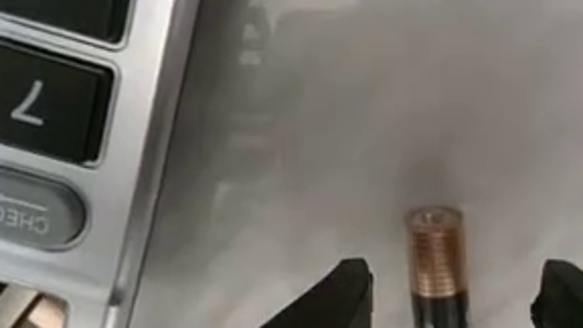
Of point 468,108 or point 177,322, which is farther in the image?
point 177,322

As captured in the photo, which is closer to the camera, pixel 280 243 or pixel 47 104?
pixel 47 104

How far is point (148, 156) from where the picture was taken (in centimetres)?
9.6

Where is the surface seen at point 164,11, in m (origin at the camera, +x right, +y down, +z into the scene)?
(-0.017, -0.020, 0.091)

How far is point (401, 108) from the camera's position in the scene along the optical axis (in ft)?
0.348

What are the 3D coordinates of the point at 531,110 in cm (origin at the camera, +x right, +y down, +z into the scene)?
(3.9, -0.9, 10.2)

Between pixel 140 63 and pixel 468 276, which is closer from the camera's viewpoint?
pixel 140 63

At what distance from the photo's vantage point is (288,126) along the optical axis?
0.111m

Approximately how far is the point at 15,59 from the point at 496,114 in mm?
71

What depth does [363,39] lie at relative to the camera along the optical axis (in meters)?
0.103

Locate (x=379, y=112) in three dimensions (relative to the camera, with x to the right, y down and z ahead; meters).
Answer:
(0.015, -0.008, 0.107)

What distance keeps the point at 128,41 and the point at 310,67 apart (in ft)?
0.094

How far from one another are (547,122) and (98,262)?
7.3 cm

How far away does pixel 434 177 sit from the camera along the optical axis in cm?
10.9

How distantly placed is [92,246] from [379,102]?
0.161 ft

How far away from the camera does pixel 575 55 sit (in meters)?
0.098

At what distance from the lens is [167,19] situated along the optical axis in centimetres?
9.1

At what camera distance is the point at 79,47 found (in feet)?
0.304

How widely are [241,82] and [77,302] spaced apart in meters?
0.042

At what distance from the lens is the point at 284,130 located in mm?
111

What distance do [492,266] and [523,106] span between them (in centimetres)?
3.0
